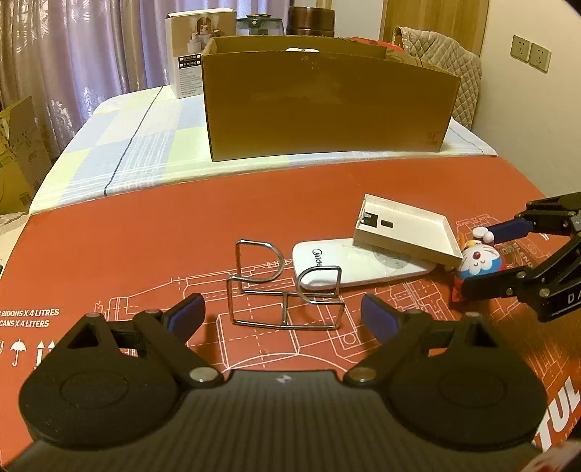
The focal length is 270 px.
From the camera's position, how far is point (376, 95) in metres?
0.28

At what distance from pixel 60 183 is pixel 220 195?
244 millimetres

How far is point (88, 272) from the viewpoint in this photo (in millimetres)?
185

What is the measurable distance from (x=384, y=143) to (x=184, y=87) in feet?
1.31

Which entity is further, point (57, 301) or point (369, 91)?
point (369, 91)

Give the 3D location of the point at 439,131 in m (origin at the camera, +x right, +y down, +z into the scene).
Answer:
(0.225, -0.145, 0.328)

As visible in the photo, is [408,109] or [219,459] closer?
[219,459]

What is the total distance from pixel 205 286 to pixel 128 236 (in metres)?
0.10

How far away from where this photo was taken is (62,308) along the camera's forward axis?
0.16 metres

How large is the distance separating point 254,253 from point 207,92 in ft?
0.56

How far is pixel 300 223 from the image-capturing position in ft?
0.78

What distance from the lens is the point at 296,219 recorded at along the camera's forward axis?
242mm

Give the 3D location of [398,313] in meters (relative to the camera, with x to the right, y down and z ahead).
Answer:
(0.047, 0.034, 0.101)

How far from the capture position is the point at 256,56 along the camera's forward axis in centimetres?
22.3

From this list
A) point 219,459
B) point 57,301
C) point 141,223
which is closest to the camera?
point 219,459

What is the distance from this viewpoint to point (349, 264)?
0.612 ft

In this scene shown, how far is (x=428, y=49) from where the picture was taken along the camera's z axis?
0.59m

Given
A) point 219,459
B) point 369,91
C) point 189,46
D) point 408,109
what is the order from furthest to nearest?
point 189,46
point 408,109
point 369,91
point 219,459

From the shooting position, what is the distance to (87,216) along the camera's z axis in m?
0.23

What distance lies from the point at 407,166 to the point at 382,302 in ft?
0.85

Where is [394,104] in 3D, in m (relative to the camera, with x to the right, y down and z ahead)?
(0.135, -0.155, 0.287)

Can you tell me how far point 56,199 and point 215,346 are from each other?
11.12 inches

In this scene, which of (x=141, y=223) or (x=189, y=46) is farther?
(x=189, y=46)
